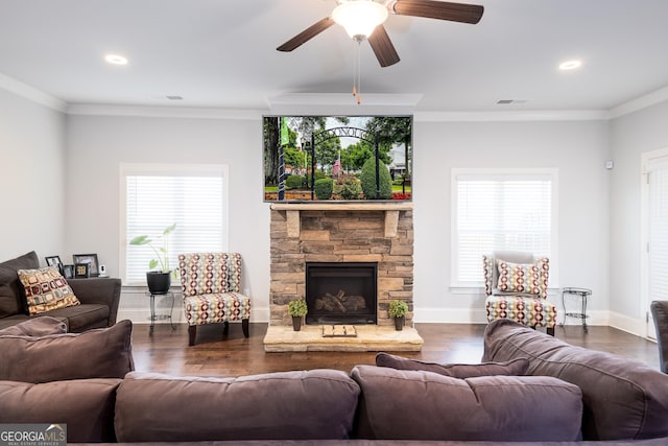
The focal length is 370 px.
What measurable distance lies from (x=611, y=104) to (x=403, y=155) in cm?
277

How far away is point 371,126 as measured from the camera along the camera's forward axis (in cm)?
406

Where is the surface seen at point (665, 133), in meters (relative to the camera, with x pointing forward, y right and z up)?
(3.99, 3.61, 0.98)

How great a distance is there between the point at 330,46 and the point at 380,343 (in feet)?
9.37

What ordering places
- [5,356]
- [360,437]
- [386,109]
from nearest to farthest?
[360,437], [5,356], [386,109]

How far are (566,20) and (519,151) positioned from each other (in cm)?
243

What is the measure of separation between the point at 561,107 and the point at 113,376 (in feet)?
17.4

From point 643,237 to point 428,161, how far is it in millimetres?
2627

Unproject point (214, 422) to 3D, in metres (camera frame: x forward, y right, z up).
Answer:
(0.97, -0.32, -0.53)

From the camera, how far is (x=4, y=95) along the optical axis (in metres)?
3.73

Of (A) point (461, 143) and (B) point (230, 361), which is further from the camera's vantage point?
(A) point (461, 143)

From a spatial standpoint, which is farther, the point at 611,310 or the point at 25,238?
the point at 611,310

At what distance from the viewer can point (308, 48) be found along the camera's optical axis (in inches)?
121

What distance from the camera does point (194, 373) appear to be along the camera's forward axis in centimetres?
321

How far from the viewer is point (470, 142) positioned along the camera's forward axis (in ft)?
15.9

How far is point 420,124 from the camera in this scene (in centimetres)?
488

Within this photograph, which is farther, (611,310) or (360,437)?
(611,310)

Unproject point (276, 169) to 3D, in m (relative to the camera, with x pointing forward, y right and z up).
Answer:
(4.12, -0.65, 0.60)

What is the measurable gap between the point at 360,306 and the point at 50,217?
3.87 metres

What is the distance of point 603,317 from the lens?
478 centimetres

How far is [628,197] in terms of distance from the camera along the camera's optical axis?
4.48m

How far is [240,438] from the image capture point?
3.17 feet

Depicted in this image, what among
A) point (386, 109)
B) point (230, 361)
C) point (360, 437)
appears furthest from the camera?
point (386, 109)
